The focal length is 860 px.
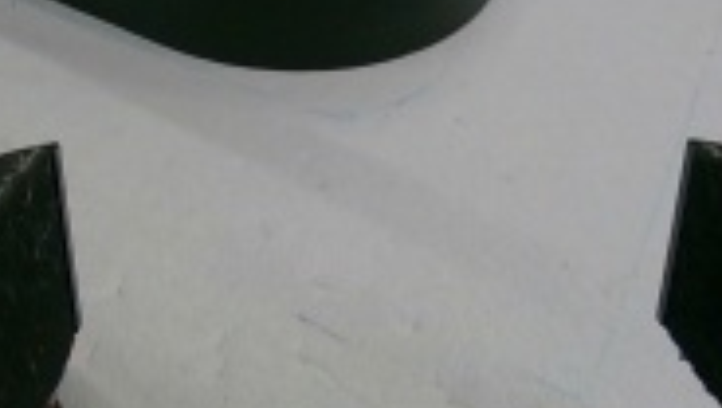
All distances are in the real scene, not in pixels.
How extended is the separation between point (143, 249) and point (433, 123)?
91 mm

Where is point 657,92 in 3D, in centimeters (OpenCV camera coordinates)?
(8.9, -3.4, 26.8)

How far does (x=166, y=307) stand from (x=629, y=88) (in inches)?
6.21

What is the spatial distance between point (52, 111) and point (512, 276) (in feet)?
0.435

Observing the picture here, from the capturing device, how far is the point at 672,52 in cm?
28.3

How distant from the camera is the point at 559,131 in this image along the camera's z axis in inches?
9.88

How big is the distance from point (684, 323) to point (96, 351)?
0.414ft

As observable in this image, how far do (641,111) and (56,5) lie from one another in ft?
0.602

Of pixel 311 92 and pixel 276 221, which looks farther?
pixel 311 92

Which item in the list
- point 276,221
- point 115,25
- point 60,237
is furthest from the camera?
point 115,25

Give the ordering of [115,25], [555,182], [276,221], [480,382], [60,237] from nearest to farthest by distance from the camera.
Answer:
[60,237] → [480,382] → [276,221] → [555,182] → [115,25]

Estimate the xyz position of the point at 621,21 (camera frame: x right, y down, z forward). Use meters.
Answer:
(0.086, -0.060, 0.293)

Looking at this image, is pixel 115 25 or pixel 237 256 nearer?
pixel 237 256

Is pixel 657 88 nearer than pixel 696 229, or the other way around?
pixel 696 229

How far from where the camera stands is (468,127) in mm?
248

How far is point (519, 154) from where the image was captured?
0.795ft

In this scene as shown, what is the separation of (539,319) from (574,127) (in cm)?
7.3

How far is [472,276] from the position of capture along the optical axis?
210 mm

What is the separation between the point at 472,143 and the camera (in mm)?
244

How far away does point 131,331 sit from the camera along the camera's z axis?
7.43 inches

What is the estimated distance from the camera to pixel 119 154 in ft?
0.743

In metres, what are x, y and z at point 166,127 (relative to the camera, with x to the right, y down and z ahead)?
(-0.054, -0.021, 0.235)

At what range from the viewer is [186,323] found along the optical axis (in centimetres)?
19.2
